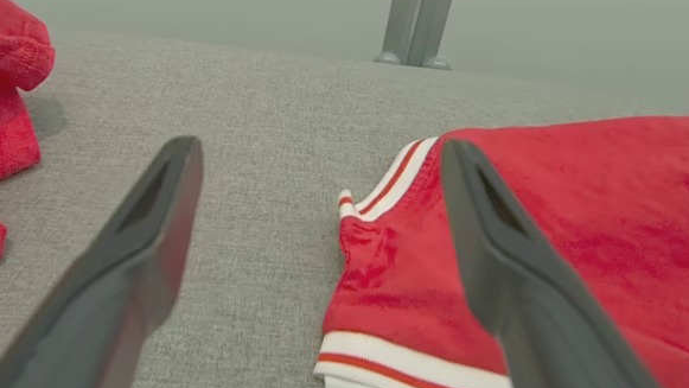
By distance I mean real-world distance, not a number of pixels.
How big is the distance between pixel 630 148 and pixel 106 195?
25.4cm

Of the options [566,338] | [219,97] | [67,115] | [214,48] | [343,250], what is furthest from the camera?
[214,48]

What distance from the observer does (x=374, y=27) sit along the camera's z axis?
0.745m

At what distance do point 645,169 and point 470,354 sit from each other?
13.5 centimetres

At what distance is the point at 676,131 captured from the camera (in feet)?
0.964

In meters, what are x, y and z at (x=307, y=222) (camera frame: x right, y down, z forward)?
(-0.017, 0.013, 0.275)

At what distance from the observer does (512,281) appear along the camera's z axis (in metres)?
0.080

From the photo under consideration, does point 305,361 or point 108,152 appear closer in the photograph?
point 305,361

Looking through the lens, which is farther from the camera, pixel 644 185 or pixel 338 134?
pixel 338 134

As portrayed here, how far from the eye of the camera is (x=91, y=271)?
0.246 feet

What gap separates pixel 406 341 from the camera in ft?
0.723

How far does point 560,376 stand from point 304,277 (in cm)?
18.7

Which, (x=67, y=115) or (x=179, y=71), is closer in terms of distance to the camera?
(x=67, y=115)

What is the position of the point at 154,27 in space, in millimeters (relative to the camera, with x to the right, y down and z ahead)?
(-244, -214, 716)

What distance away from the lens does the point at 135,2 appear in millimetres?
696

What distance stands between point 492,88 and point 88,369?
412 mm

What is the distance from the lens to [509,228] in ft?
0.285

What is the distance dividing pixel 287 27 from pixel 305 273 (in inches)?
21.52

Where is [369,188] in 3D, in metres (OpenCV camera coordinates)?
(0.013, -0.004, 0.302)

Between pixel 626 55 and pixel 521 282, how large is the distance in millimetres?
821

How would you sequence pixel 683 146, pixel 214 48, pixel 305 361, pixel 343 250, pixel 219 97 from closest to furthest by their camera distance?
pixel 305 361 → pixel 343 250 → pixel 683 146 → pixel 219 97 → pixel 214 48

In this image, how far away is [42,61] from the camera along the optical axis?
0.273 m

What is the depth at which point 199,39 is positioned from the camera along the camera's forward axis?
2.395 feet
